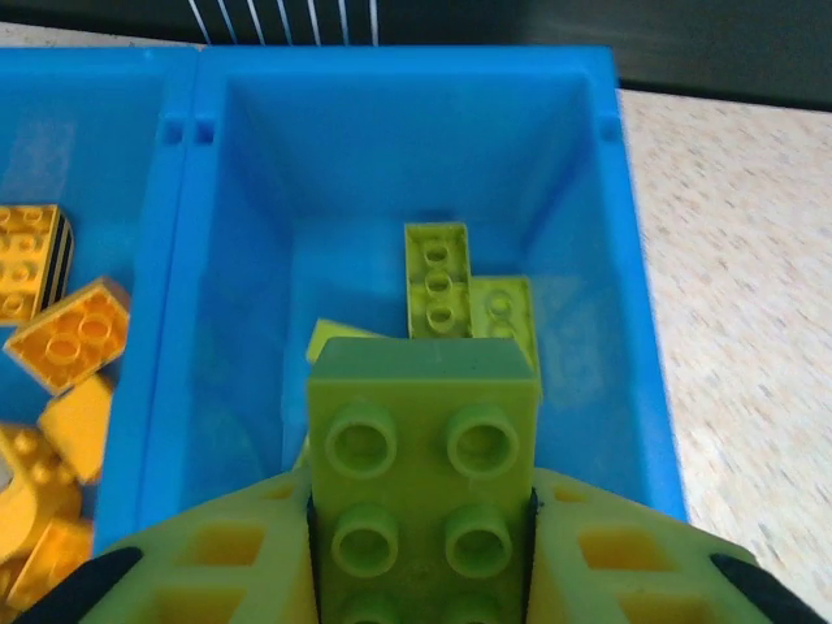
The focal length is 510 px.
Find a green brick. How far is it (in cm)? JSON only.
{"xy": [423, 436], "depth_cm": 7.2}
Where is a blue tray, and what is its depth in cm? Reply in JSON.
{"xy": [390, 63], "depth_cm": 18.7}
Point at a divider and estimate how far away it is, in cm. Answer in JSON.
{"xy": [163, 299], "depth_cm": 15.6}
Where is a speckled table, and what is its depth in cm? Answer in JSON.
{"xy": [741, 260], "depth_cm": 28.9}
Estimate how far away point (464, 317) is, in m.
0.257
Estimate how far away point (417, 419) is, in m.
0.071
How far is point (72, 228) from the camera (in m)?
0.275
